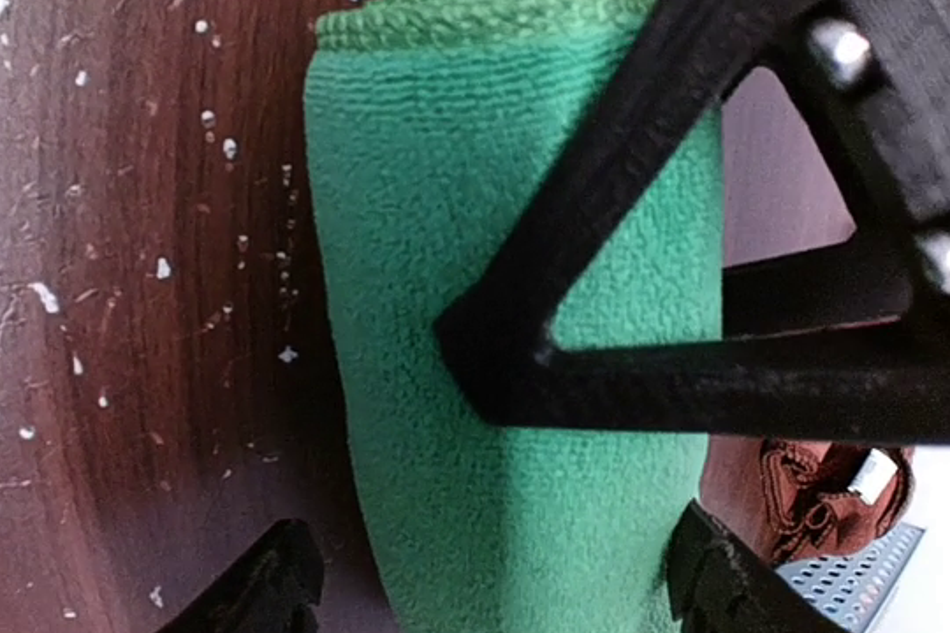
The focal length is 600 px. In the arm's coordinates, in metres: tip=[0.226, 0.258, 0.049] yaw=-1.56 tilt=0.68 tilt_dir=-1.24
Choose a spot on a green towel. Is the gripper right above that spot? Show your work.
Green towel: at (519, 540)
Going straight down, the gripper lands at: (496, 553)
Error right in the image ≈ -0.004 m
Error up in the image ≈ 0.012 m
Image right, in the arm's axes = (cos(yaw), sin(yaw)) = (cos(-1.56), sin(-1.56)) = (0.011, -1.000)
Image up, in the arm's axes = (-sin(yaw), cos(yaw)) = (1.000, 0.011)
Move = error right × image right + error up × image up = -0.004 × (0.011, -1.000) + 0.012 × (1.000, 0.011) = (0.012, 0.004) m
New position = tip + move = (0.226, 0.258) + (0.012, 0.004) = (0.238, 0.262) m
Length of the move = √(0.012² + 0.004²) = 0.013 m
Lined up (within 0.02 m)? 0.013 < 0.02, so yes
